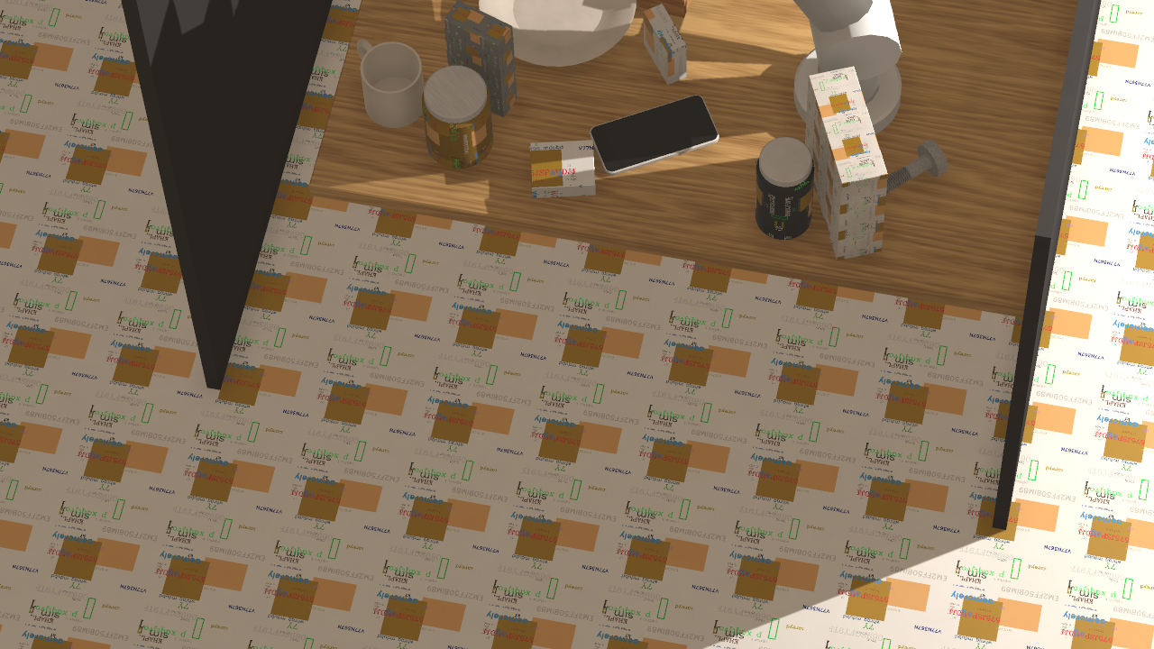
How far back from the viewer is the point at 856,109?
5108 mm

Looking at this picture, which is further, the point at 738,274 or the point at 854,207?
the point at 738,274

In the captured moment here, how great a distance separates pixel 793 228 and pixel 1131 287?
0.872 m

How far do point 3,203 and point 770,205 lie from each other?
4.557ft

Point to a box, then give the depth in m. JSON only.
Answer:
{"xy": [846, 163], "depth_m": 5.070}

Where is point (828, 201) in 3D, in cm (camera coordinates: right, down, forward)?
(32.1, -15.7, 519.2)

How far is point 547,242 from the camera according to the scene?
19.569 ft

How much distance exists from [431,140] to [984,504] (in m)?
1.025

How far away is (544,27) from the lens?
17.731ft

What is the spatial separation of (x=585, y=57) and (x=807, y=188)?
397 millimetres

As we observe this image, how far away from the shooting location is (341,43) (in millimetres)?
6142

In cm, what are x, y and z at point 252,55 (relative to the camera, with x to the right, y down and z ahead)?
(-45.4, -37.7, 568.6)

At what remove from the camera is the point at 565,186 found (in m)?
5.259

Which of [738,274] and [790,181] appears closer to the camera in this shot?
[790,181]

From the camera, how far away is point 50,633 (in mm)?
5678

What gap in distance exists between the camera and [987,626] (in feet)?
18.528

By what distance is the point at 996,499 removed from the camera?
18.518ft

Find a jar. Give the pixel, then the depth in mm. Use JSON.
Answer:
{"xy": [784, 188], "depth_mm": 5128}
